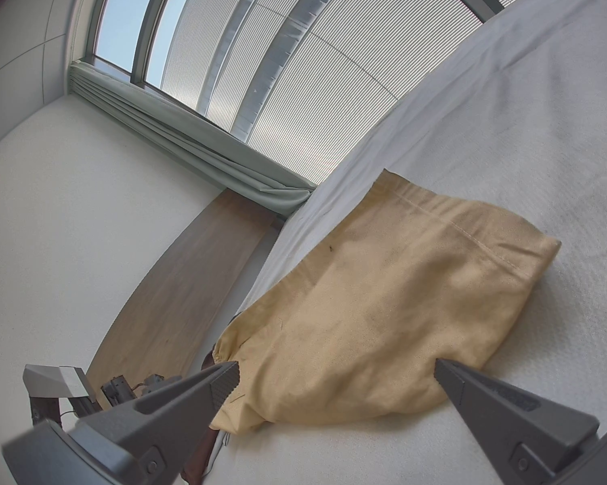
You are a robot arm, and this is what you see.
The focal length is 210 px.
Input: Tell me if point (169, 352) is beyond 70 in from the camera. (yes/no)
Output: No.
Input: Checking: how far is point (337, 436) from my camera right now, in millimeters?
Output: Close to 106 mm.
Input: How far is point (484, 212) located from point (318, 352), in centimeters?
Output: Around 14.3 cm, point to point.
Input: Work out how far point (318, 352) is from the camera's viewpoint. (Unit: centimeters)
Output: 14.4 cm or so.
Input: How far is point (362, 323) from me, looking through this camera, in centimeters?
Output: Approximately 12.2 cm.
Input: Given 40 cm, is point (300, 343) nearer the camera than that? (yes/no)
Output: Yes.
